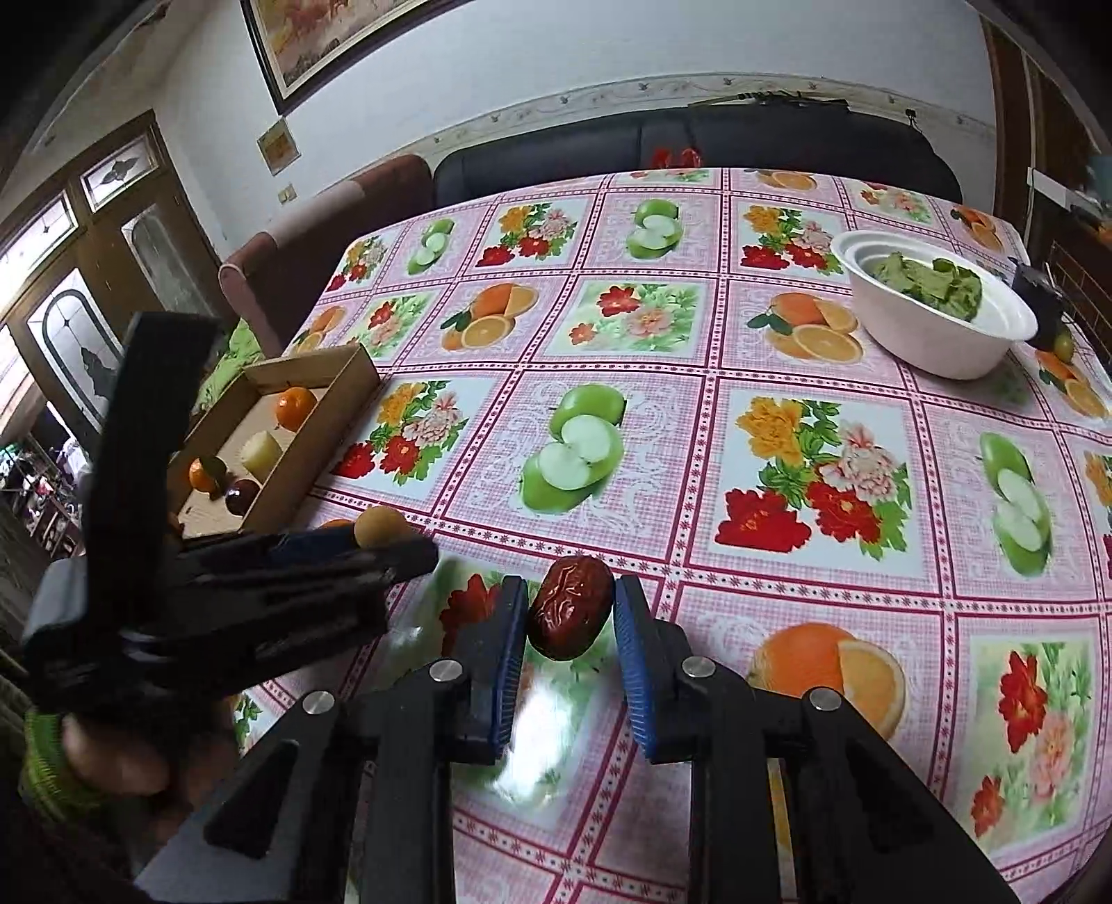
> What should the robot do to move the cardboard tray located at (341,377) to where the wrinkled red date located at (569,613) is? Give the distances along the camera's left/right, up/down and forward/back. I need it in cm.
Right 16.3 centimetres, down 10.9 centimetres, back 16.3 centimetres
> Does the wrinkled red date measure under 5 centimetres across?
Yes
